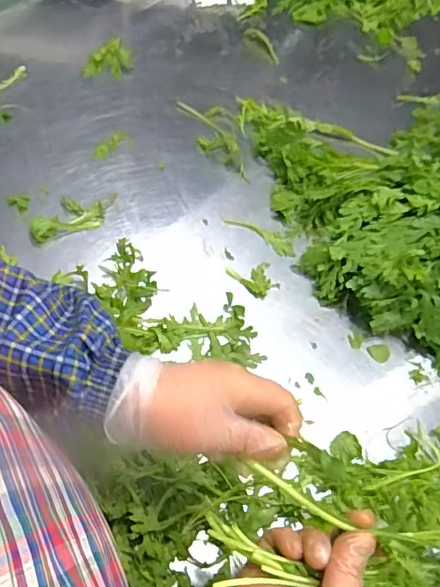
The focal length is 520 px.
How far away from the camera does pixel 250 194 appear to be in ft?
2.253

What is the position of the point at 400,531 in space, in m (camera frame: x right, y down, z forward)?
(0.108, 0.152, 0.324)

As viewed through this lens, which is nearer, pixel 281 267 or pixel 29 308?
pixel 29 308

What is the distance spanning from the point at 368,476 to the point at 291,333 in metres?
0.167

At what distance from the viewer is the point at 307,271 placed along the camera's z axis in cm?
62.9

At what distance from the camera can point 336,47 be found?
2.796 feet

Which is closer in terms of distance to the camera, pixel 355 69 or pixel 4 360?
pixel 4 360

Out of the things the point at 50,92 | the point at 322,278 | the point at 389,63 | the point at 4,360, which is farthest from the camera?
the point at 389,63

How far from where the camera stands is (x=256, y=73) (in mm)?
807

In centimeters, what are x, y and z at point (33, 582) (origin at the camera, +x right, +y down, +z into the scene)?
(-7.8, 12.2, 18.9)

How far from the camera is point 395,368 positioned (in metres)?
0.577

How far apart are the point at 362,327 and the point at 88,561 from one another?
42.4 centimetres

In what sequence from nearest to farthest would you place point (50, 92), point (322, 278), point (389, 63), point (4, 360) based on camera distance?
1. point (4, 360)
2. point (322, 278)
3. point (50, 92)
4. point (389, 63)

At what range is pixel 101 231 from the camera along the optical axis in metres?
0.623

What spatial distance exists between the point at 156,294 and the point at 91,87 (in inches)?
14.35

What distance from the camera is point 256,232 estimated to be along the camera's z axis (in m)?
0.650

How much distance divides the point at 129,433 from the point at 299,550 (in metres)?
0.132

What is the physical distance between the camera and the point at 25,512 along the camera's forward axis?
0.690 feet

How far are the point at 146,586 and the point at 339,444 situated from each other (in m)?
0.232

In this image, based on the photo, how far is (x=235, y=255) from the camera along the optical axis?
63.0cm

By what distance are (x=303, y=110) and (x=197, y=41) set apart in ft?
0.664

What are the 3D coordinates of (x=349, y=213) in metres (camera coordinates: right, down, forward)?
(0.139, -0.081, 0.656)

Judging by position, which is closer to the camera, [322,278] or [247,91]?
[322,278]
